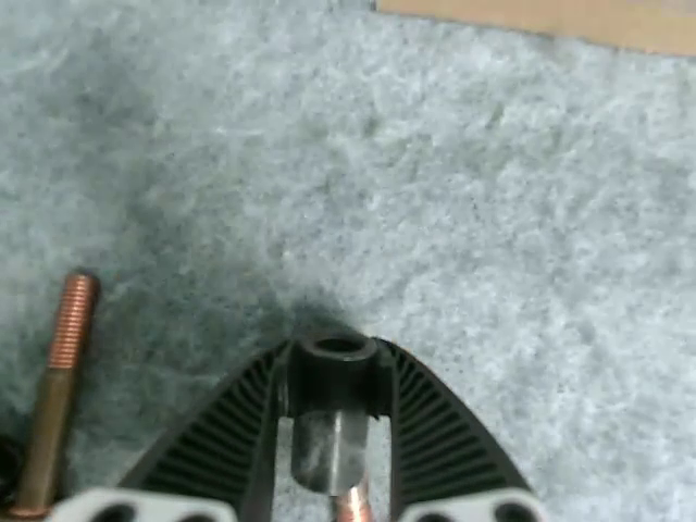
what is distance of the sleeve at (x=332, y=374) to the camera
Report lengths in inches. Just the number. 4.3
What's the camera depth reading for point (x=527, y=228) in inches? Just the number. 5.6
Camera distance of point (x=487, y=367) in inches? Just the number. 5.4
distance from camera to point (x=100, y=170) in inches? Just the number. 6.0
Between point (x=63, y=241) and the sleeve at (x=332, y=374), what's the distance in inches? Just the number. 3.8
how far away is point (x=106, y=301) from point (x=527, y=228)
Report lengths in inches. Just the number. 4.9
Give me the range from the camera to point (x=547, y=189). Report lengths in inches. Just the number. 5.7
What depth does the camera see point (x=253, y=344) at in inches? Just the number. 5.6
